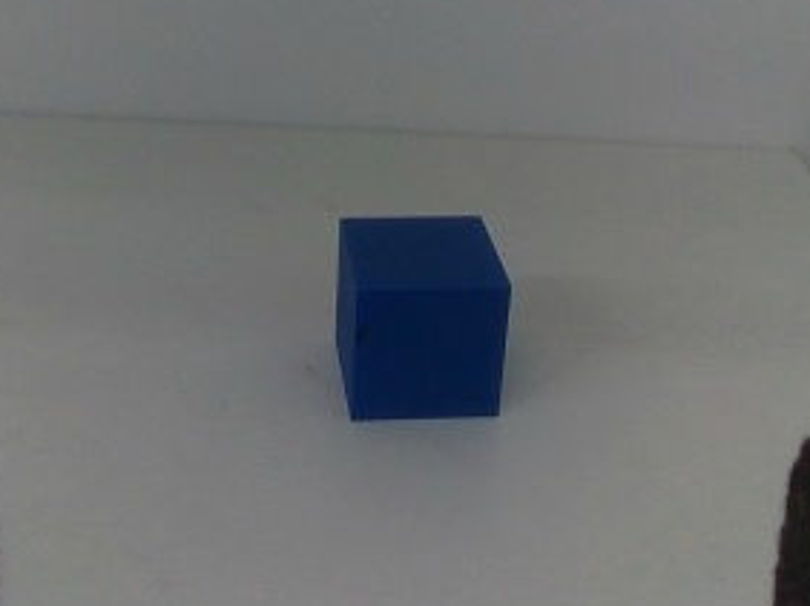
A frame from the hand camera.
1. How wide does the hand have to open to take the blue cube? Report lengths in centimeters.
5.5
